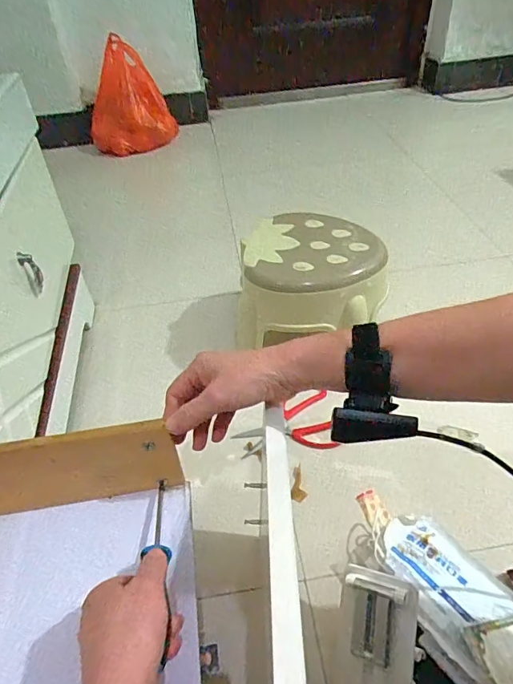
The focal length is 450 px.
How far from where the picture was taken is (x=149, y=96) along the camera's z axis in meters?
1.55

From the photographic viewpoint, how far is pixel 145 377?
33.26 inches

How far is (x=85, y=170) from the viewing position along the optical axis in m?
1.51

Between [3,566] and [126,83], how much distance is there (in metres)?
1.55

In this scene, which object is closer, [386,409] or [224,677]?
[386,409]

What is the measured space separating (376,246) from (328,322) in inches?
5.67

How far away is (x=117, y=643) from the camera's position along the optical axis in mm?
285

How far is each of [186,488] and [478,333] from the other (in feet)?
1.06

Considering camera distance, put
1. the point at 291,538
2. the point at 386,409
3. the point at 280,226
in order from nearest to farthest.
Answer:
the point at 291,538
the point at 386,409
the point at 280,226

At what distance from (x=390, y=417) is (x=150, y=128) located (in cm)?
155.5

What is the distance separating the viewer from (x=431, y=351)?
344 mm

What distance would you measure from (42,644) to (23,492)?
5.39 inches

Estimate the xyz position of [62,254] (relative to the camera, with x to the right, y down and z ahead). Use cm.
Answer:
(-37.4, -16.9, 87.8)

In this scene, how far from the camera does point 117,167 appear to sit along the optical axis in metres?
1.54

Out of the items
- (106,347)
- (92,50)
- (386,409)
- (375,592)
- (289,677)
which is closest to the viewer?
(289,677)

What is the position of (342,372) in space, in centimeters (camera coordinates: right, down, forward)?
(7.1, 2.5, 37.2)

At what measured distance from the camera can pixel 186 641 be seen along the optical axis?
38.1 centimetres

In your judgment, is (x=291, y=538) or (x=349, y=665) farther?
(x=349, y=665)

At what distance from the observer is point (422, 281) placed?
1.03 meters

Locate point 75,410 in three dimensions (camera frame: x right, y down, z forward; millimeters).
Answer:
(-317, 121, 797)

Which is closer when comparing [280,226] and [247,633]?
[247,633]

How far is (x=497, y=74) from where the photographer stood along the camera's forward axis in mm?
1905

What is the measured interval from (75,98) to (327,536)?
1661 mm
